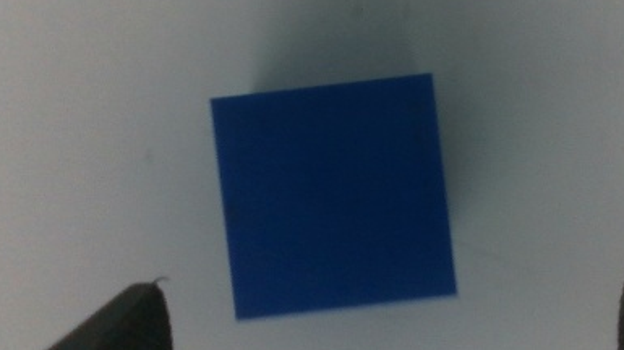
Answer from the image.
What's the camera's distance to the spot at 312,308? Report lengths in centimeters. 16.6 cm
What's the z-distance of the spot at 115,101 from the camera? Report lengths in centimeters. 22.3 cm
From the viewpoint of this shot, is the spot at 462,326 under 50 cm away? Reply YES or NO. YES
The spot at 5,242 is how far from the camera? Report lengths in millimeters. 229 mm
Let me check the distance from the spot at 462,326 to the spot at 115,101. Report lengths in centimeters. 12.3 cm
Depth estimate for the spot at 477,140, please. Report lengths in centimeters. 21.4 cm
